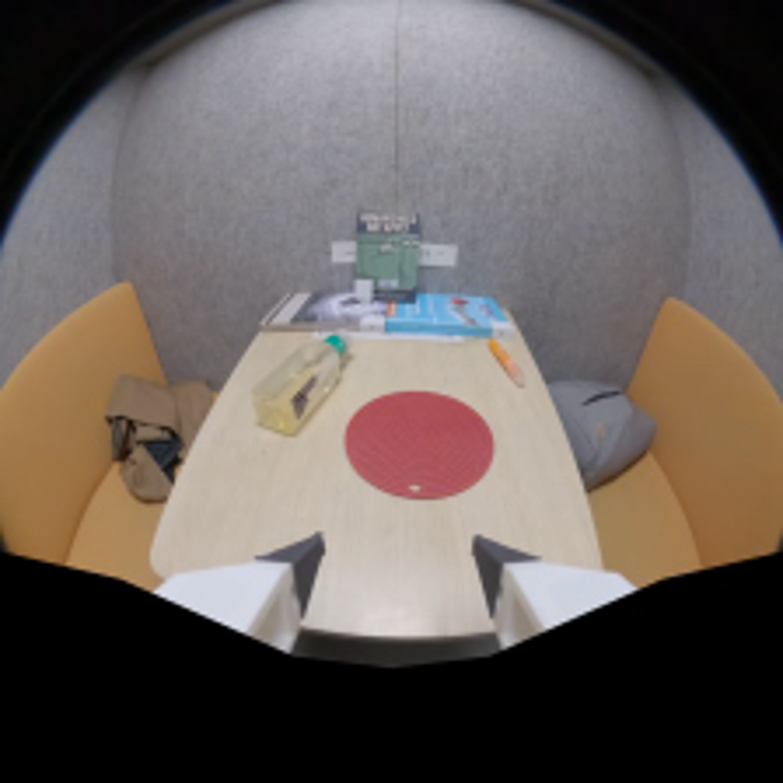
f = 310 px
- If the robot grabbed at the view's centre and missed the crumpled tan bag @ 148,431, which way should the next attempt move, right or left?
- left
- If something struck the crumpled tan bag @ 148,431 on its right as seen in the photo, would the crumpled tan bag @ 148,431 move toward the middle or the edge of the frame?
- the edge
